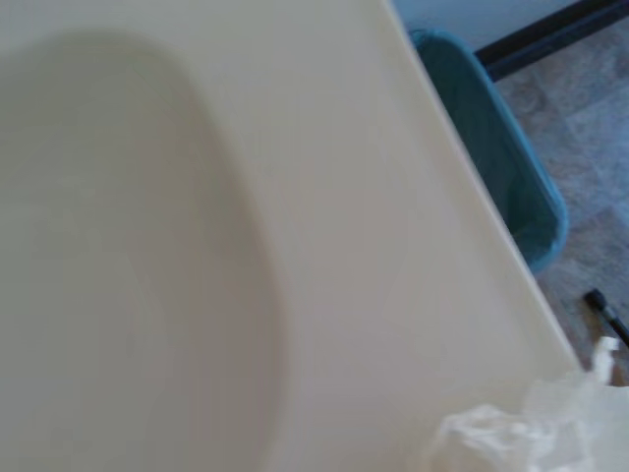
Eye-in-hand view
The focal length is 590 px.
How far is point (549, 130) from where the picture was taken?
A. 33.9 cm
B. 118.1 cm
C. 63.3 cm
B
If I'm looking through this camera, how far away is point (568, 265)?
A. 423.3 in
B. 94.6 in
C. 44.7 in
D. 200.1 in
C
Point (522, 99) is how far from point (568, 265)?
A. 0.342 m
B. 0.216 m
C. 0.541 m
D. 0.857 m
A
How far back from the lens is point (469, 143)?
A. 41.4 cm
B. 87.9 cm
B
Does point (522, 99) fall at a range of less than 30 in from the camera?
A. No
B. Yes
A
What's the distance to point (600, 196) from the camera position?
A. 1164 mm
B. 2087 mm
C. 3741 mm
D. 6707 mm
A
